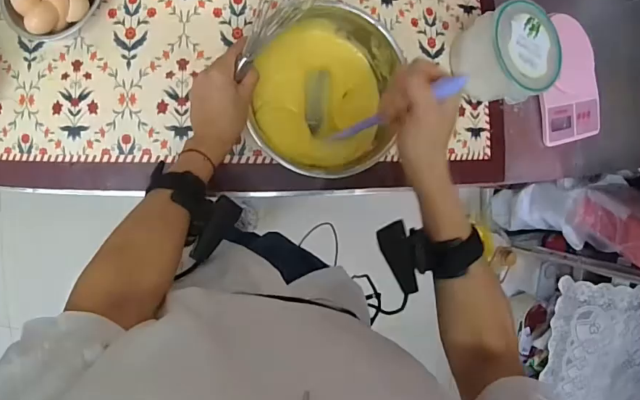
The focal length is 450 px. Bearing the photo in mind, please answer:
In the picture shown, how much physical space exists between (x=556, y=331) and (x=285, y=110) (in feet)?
3.715

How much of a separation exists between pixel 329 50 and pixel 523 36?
26.6 centimetres

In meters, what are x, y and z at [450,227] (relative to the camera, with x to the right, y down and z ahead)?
(0.113, 0.026, 0.378)

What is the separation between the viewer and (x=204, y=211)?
1.402 feet

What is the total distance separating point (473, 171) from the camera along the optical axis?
2.166 ft

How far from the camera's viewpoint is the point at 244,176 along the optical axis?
1.927 feet

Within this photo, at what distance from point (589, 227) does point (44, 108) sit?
1.306 meters

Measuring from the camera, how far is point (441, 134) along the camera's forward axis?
1.149 ft

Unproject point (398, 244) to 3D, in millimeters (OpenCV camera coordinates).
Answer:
(75, 44, 417)

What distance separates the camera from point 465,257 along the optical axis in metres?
0.376

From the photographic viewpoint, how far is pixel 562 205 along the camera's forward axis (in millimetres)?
1202

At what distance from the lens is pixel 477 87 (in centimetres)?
64.3

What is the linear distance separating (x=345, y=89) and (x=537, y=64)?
0.268 meters

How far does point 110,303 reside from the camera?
0.999ft

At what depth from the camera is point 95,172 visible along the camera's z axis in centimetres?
52.2

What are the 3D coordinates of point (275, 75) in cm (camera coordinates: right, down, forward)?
(-5.6, -15.9, 55.3)
